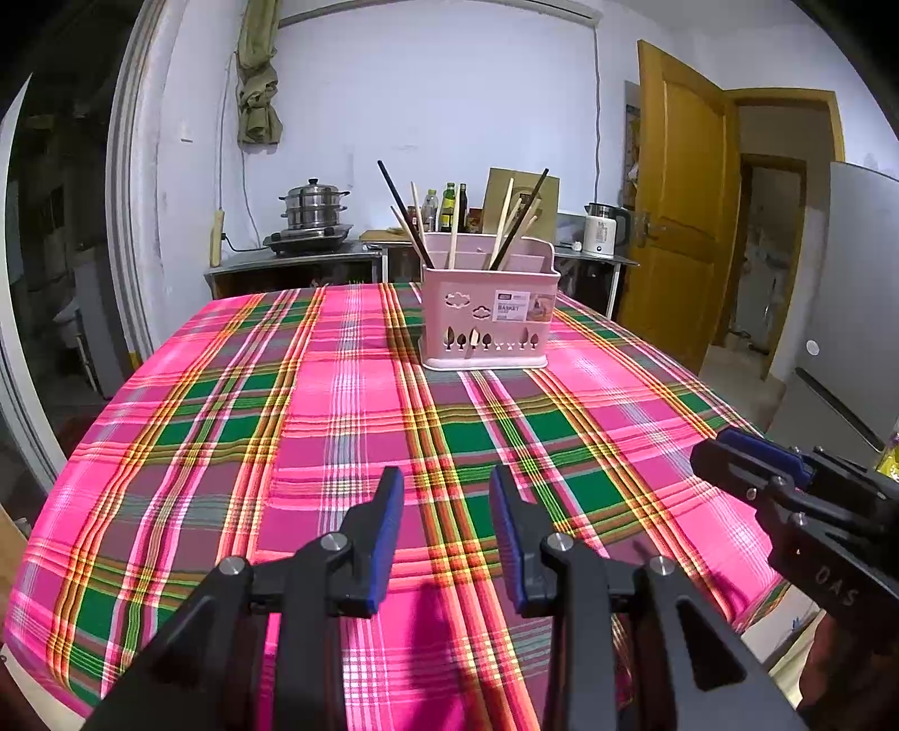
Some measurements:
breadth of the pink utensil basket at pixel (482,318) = 14.2 cm
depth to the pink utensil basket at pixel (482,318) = 35.7 cm
